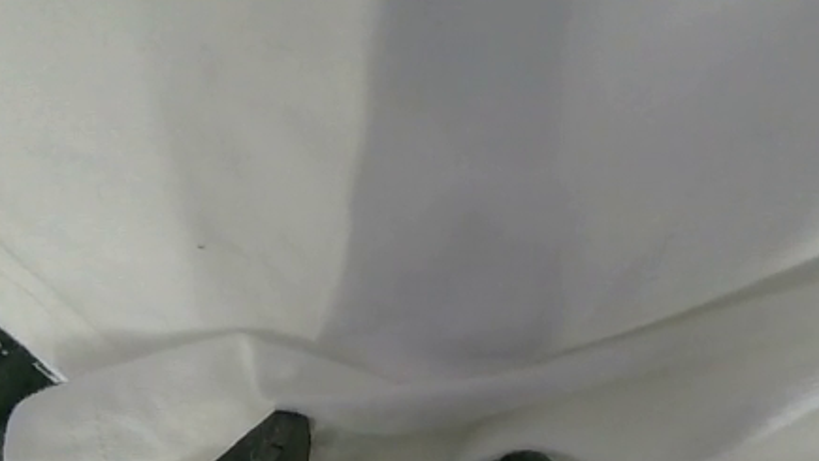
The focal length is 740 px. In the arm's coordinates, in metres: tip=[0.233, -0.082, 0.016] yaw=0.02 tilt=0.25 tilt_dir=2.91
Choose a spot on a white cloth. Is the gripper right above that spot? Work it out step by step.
White cloth: at (609, 177)
Spot straight below the gripper: (390, 435)
Error right in the image ≈ 0.030 m
Error up in the image ≈ 0.063 m
Image right, in the arm's axes = (cos(yaw), sin(yaw)) = (cos(0.02), sin(0.02)) = (1.000, 0.020)
Image up, in the arm's axes = (-sin(yaw), cos(yaw)) = (-0.020, 1.000)
Move = error right × image right + error up × image up = 0.030 × (1.000, 0.020) + 0.063 × (-0.020, 1.000) = (0.029, 0.064) m
New position = tip + move = (0.233, -0.082) + (0.029, 0.064) = (0.262, -0.018) m
Distance to move = √(0.029² + 0.064²) = 0.070 m
Lined up (within 0.02 m)? 0.070 ≥ 0.02, so no
